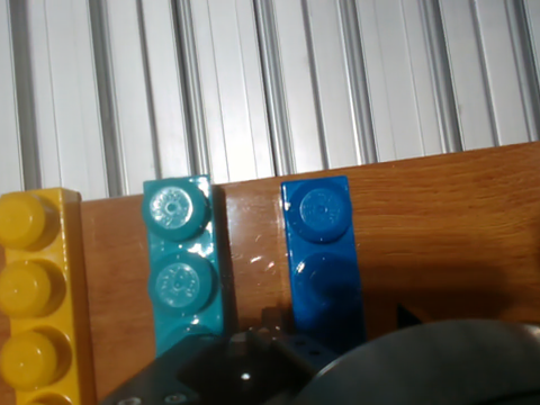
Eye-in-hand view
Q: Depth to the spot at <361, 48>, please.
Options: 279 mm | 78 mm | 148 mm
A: 279 mm
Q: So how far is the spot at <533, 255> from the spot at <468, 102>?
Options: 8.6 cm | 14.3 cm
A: 8.6 cm
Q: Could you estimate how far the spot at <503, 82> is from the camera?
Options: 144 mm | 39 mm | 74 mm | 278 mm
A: 278 mm
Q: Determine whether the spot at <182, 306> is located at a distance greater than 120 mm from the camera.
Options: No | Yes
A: Yes
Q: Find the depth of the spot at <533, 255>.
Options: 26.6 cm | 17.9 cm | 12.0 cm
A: 26.6 cm
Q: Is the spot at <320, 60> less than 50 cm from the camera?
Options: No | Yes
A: Yes
